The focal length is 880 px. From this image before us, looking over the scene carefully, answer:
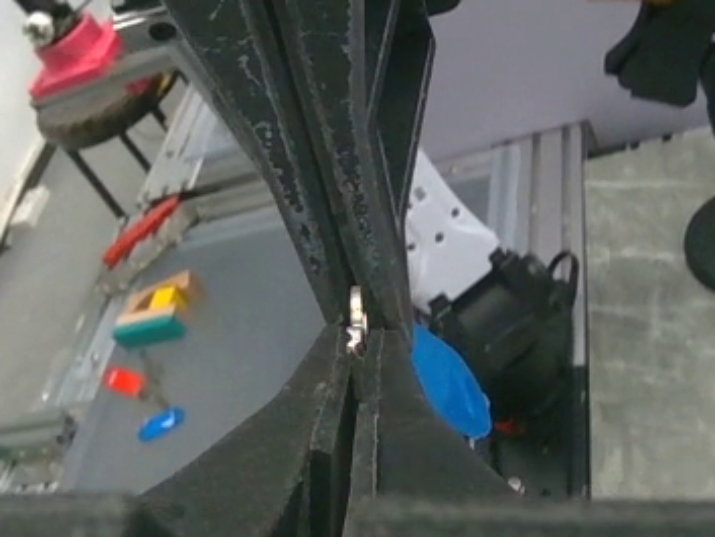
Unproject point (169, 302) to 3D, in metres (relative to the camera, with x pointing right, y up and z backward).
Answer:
(-0.191, -0.034, -0.907)

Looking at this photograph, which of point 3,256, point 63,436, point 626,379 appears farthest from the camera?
point 3,256

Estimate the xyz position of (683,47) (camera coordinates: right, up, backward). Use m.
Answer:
(0.197, 0.134, -0.518)

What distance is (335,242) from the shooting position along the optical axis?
0.152 metres

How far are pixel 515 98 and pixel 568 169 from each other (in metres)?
0.086

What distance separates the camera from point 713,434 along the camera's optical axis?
0.574 meters

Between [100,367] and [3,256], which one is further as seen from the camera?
[3,256]

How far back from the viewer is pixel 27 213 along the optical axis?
122.95 inches

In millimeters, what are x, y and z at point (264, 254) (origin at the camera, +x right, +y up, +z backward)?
(-97, 16, -927)

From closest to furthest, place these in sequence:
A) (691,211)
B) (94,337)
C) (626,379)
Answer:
(626,379) → (691,211) → (94,337)

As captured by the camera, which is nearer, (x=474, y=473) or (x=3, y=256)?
(x=474, y=473)

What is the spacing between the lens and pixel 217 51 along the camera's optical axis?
0.476 feet

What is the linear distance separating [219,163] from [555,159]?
0.466m

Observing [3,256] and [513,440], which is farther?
[3,256]

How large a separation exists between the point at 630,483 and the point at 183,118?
0.864 metres

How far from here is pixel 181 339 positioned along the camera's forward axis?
0.898 metres

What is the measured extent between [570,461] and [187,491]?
1.833ft

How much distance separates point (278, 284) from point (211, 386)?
12.2 cm

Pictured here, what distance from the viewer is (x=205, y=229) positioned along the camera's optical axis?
1.013m

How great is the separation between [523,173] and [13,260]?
8.085ft

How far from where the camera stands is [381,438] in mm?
96

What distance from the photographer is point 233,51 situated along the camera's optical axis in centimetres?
14.5

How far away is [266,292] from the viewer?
0.885 meters
